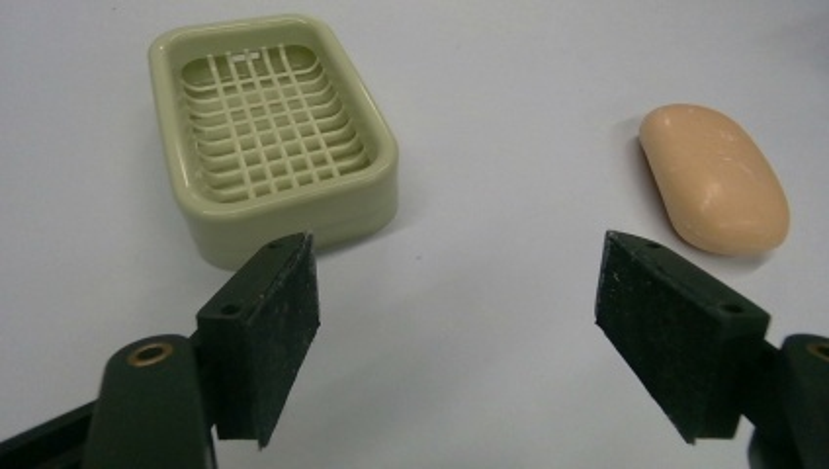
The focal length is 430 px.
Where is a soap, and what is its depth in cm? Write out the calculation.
Position in the image: (714, 176)
Endpoints: (661, 200), (765, 160)
Apparent size = sqrt((765 - 661)^2 + (200 - 160)^2) = 111 px
Physical size: about 5.4 cm
Depth = focal length * physical size / apparent size = 430 * 5.4 / 111 = 20.9 cm
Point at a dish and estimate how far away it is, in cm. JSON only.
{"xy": [272, 137], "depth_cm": 19.4}
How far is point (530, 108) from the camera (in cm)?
24.6
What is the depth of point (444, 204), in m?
0.199
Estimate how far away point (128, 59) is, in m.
0.235
